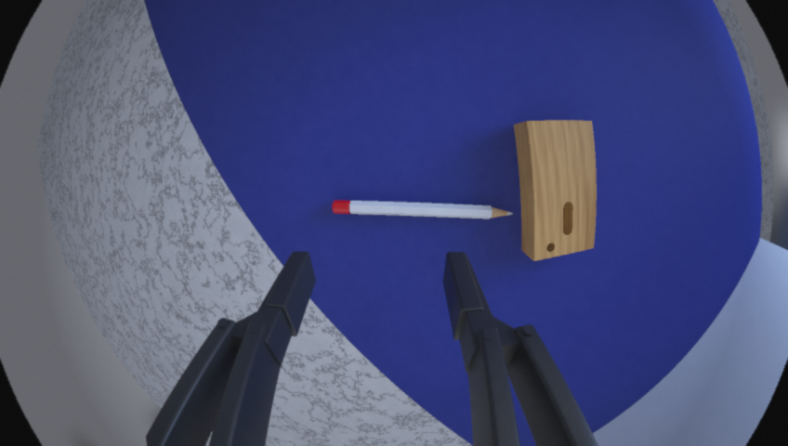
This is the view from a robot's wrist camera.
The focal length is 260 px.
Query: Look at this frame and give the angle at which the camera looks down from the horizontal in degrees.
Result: 75°.
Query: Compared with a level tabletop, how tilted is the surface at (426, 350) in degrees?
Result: 0°.
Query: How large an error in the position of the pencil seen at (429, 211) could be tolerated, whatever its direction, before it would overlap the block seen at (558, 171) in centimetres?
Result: 1.0 centimeters.
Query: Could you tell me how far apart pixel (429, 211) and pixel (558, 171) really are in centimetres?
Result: 10.2 centimeters.
